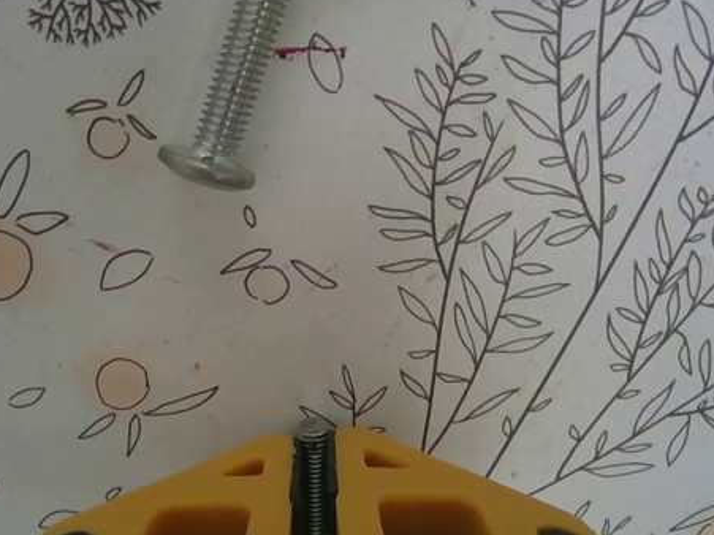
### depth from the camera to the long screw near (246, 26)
~74 millimetres

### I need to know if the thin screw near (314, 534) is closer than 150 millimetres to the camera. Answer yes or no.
yes

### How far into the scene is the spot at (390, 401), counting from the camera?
~94 millimetres

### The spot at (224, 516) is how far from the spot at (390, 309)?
~35 millimetres

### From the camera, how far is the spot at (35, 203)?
~79 millimetres

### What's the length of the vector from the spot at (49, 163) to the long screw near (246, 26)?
~31 millimetres

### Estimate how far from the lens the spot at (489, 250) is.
~87 millimetres

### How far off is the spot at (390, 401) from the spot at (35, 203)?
~57 millimetres

